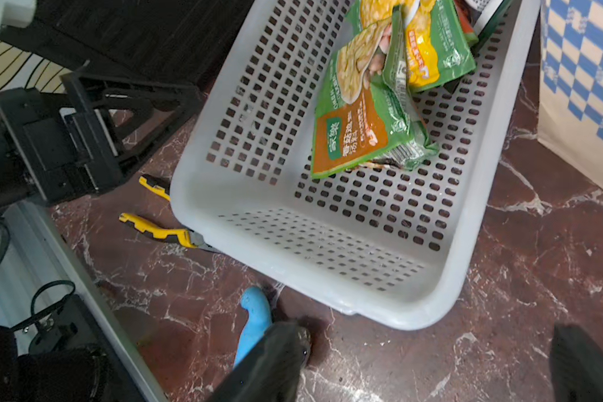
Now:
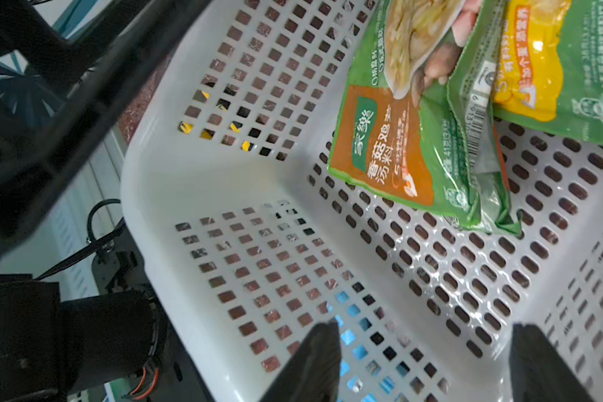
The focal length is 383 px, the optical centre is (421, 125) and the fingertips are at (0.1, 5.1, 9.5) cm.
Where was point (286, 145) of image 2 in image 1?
[275, 172]
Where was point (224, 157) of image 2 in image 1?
[237, 178]
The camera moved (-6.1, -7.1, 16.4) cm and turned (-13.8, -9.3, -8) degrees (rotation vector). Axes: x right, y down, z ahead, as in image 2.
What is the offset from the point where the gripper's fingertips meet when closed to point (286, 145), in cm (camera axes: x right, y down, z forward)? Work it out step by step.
Same point in image 1: (275, 172)
Lens distortion: small, but non-square pixels can throw off triangulation
Depth by eye ≈ 28.8 cm
Right of the camera = (x - centre x) * depth / focal length = (286 - 421) * 28.8 / 383 = -10.2 cm
Down from the camera = (y - centre y) * depth / focal length = (145 - 125) * 28.8 / 383 = 1.5 cm
Offset = (right, down, depth) - fingertips = (-10.2, 1.5, 28.8) - (0.1, 5.1, 9.5) = (-10.3, -3.6, 19.3) cm
Would the fingertips close on that exact spot? no
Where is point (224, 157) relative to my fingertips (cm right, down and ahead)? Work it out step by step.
Same point in image 1: (237, 178)
Lens distortion: small, but non-square pixels can throw off triangulation
Depth by eye ≈ 25.9 cm
Right of the camera = (x - centre x) * depth / focal length = (224 - 421) * 25.9 / 383 = -13.3 cm
Down from the camera = (y - centre y) * depth / focal length = (157 - 125) * 25.9 / 383 = 2.2 cm
Offset = (right, down, depth) - fingertips = (-13.3, 2.2, 25.9) - (0.1, 5.1, 9.5) = (-13.4, -2.9, 16.4) cm
Would the fingertips close on that exact spot? no
